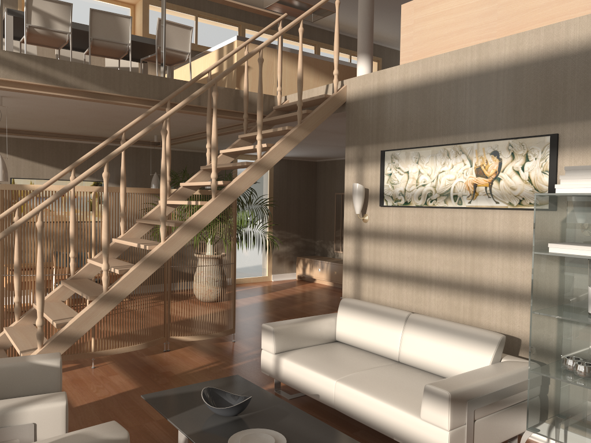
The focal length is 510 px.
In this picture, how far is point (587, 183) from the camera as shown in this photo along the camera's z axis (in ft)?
8.48

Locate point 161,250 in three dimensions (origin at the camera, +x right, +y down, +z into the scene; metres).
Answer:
(-1.00, 0.22, 3.81)

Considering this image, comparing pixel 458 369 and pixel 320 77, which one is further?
pixel 320 77

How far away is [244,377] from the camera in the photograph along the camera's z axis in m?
4.45

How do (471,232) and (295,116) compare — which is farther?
(295,116)

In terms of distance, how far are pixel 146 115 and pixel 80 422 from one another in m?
2.61

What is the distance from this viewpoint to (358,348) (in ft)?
13.1

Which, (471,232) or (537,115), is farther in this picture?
(471,232)

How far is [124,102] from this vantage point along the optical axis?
4659 mm

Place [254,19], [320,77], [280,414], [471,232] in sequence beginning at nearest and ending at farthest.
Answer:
1. [280,414]
2. [471,232]
3. [320,77]
4. [254,19]

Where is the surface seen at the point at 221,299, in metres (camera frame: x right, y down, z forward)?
(-1.15, 1.21, 7.95)

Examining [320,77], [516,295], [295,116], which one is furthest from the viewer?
[320,77]

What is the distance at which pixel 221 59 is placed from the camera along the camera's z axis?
16.7 feet

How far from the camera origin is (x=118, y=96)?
4673mm

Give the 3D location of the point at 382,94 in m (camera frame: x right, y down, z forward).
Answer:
(0.76, -1.10, 4.46)

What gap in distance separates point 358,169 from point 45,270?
290 centimetres

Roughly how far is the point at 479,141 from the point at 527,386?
173 centimetres

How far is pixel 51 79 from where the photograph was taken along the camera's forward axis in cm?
429

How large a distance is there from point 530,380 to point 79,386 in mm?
3362

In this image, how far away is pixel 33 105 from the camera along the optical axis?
5.25 metres

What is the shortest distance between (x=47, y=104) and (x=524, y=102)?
4.44 m

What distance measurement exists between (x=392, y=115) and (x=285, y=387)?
8.07 ft

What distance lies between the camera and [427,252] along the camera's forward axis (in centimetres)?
409
